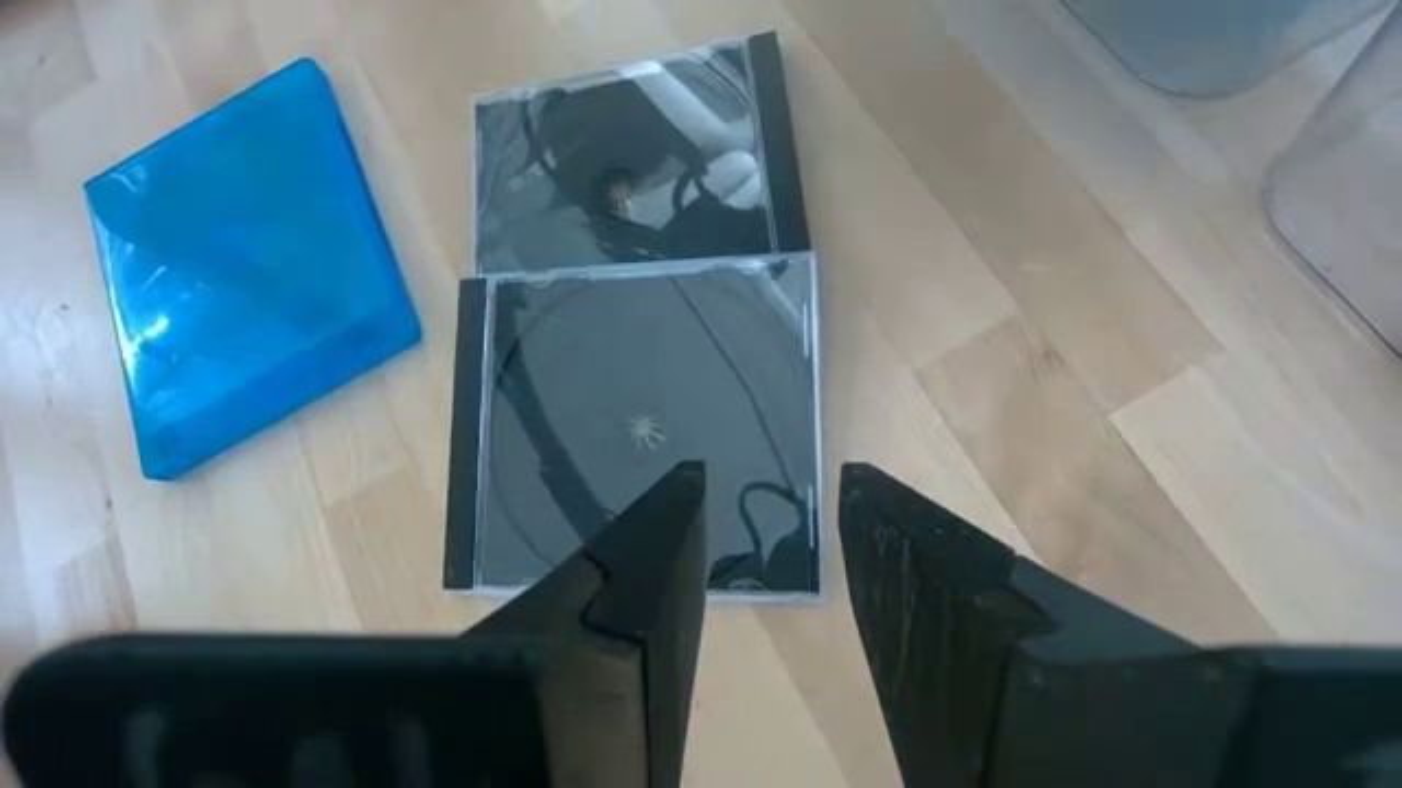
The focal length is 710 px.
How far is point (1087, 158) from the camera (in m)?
0.273
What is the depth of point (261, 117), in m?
0.350
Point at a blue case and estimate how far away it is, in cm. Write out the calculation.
Location: (255, 283)
Edges: (117, 335), (370, 194)
Apparent size = √((370 - 117)² + (335 - 194)²) = 290 px
Physical size ≈ 13.7 cm
Distance = focal length × physical size / apparent size = 710 × 13.7 / 290 = 33.5 cm
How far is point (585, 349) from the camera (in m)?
0.284
